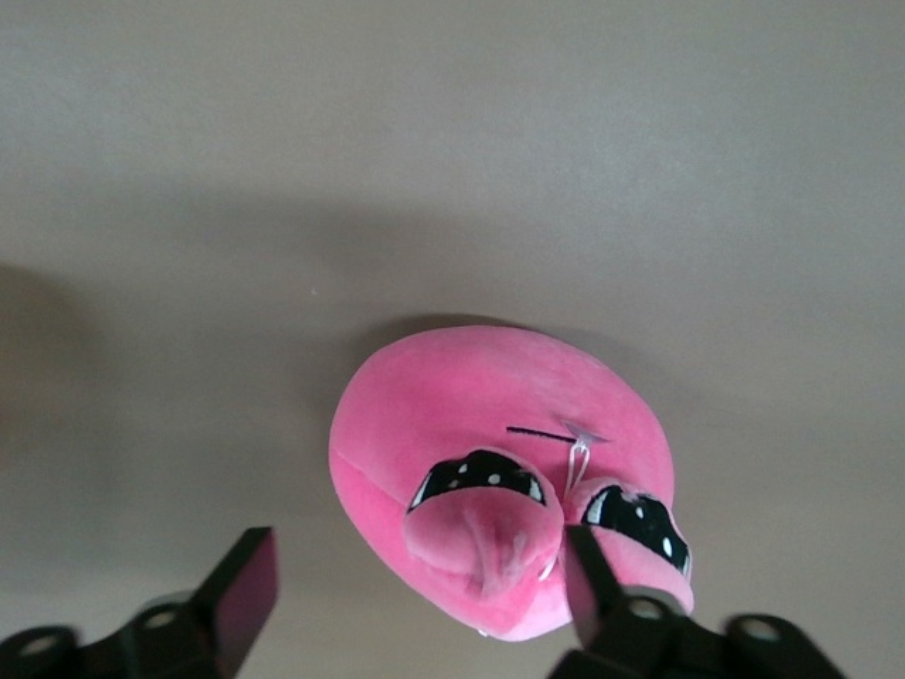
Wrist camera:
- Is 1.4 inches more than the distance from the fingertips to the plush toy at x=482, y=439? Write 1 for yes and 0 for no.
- 0
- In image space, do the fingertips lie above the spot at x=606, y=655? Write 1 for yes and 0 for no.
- 1
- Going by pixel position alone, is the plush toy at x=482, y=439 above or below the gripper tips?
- above
